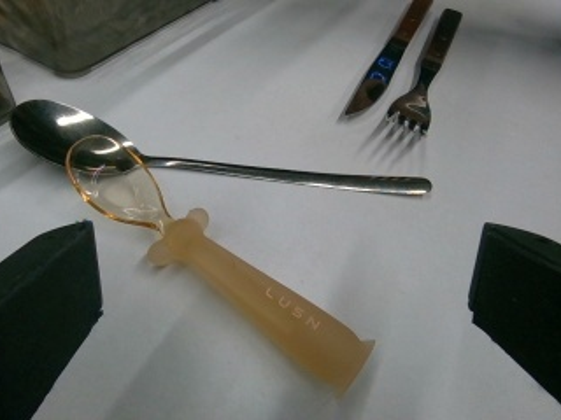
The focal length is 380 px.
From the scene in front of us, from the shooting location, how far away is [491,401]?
0.13 m

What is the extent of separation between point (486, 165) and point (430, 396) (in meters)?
0.14

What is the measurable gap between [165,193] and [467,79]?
0.23 m

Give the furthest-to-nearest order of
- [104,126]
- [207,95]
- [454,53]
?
[454,53] → [207,95] → [104,126]

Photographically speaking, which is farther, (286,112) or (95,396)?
(286,112)

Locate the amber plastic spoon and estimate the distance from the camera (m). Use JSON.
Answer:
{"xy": [230, 263], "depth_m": 0.130}

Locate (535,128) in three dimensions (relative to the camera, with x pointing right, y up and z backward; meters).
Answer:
(0.157, 0.050, -0.247)

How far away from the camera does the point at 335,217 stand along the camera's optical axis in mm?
169

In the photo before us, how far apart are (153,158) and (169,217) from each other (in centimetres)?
3.7

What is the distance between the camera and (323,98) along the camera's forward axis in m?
0.22

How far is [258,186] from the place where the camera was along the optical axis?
17.1cm

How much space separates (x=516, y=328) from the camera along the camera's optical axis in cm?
8.0

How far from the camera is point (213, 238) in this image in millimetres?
149

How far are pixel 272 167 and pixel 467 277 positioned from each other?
0.314ft

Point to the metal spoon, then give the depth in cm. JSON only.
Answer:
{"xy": [172, 163], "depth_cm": 16.8}

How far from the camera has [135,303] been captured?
126 millimetres

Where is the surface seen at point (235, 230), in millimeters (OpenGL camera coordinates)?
(-18, -8, -154)

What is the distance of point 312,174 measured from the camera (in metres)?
0.18

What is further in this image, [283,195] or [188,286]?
[283,195]
